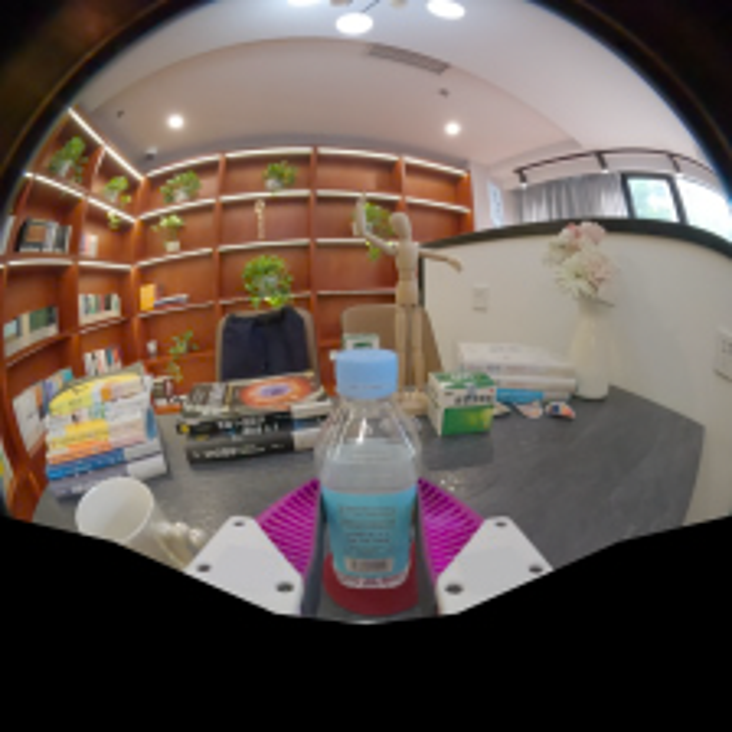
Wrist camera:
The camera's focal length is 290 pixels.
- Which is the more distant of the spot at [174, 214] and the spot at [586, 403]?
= spot at [174, 214]
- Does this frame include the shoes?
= No
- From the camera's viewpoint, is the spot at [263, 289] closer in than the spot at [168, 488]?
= No
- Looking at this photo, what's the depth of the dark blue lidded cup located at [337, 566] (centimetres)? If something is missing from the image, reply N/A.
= N/A
